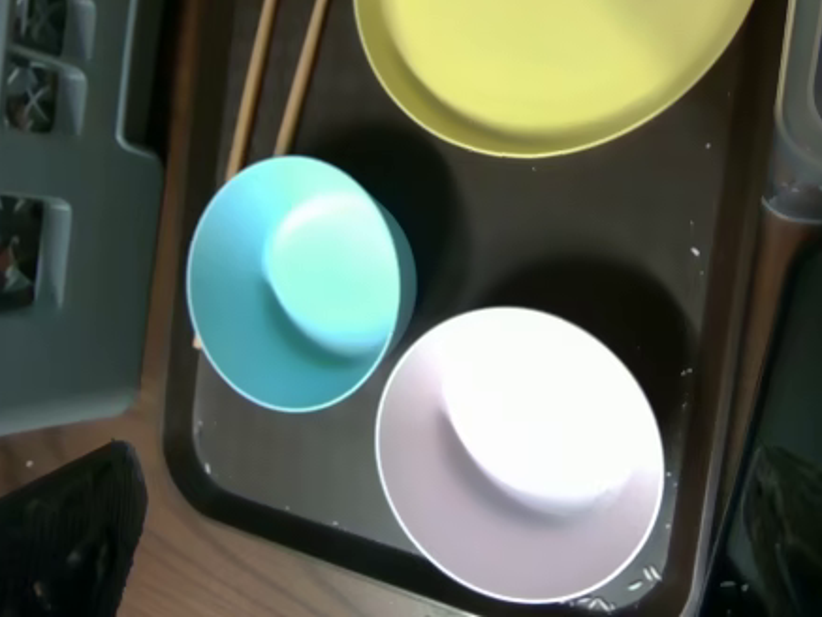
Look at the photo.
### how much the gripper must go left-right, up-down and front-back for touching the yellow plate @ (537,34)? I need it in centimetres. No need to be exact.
5 centimeters right, 6 centimeters up and 23 centimeters forward

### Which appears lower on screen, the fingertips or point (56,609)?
Point (56,609)

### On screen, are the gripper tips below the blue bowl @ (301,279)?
Yes

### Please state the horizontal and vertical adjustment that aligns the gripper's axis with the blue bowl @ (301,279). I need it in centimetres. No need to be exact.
8 centimeters left and 7 centimeters down

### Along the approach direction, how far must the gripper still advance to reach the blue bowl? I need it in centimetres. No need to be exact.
Roughly 23 centimeters

